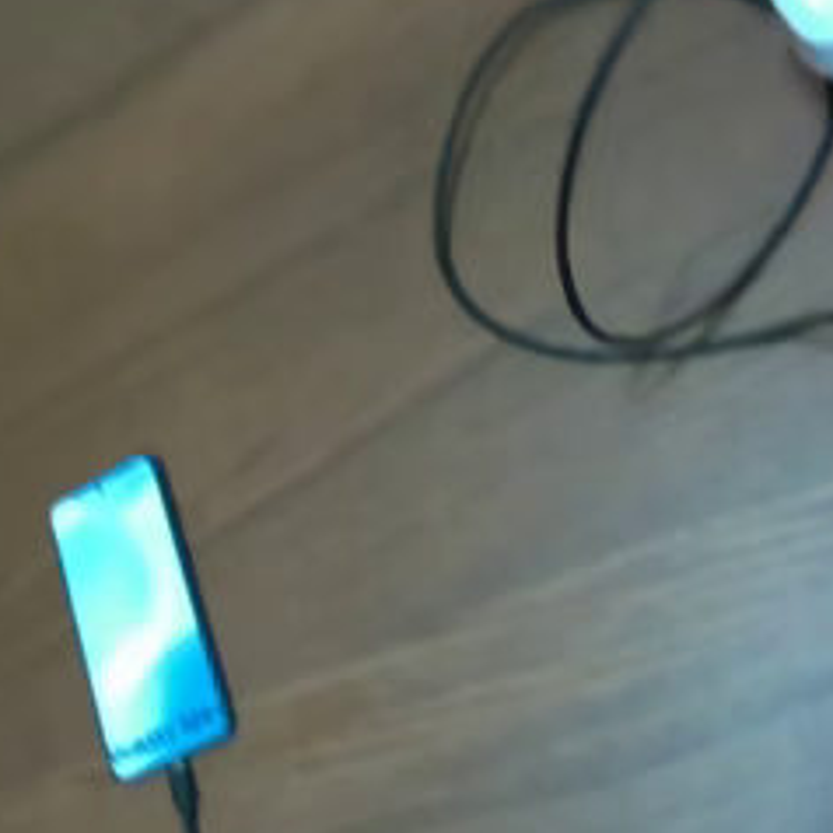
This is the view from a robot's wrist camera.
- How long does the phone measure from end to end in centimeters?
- 15.7cm
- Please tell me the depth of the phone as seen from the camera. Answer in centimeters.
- 59.6cm
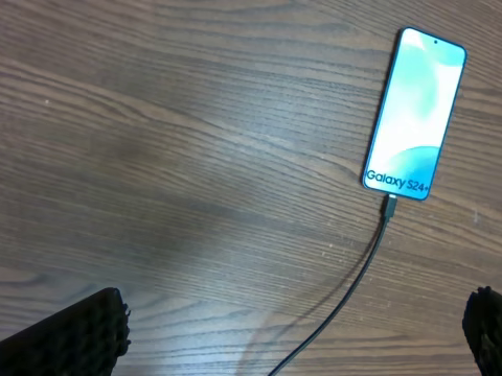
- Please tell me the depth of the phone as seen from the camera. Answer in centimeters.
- 32.2cm
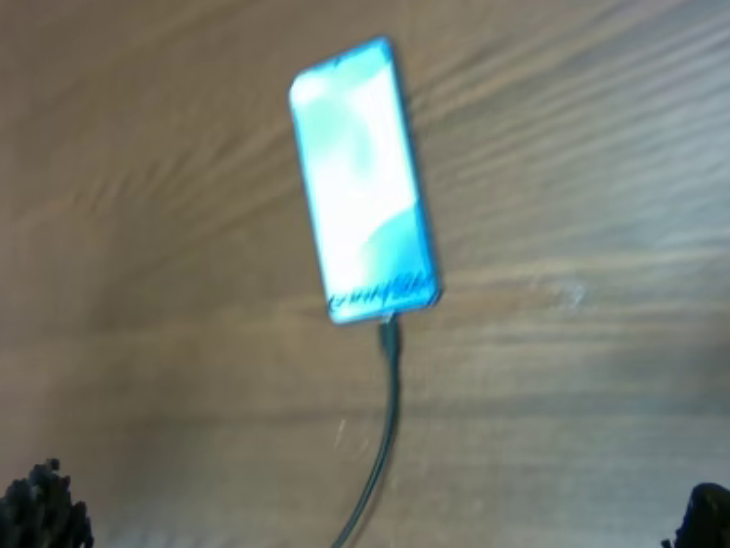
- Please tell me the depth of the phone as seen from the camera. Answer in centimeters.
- 35.7cm
